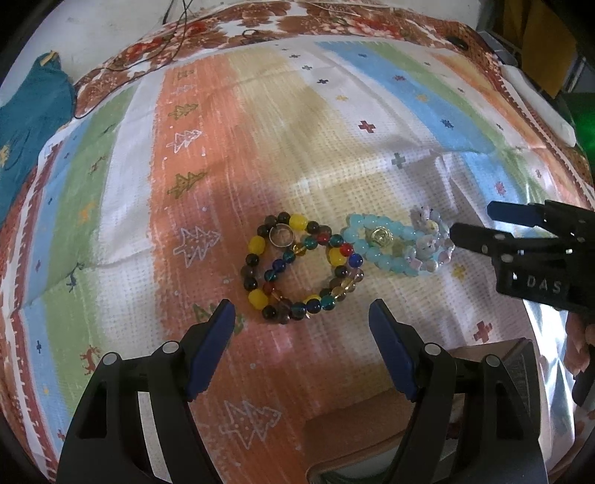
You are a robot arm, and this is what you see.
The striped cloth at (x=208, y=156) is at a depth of 0.20 m.
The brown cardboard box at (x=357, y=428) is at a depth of 0.11 m.
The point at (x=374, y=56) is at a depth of 0.32 m.
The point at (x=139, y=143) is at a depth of 0.21 m.
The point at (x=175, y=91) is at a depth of 0.25 m.
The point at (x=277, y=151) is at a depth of 0.20 m.
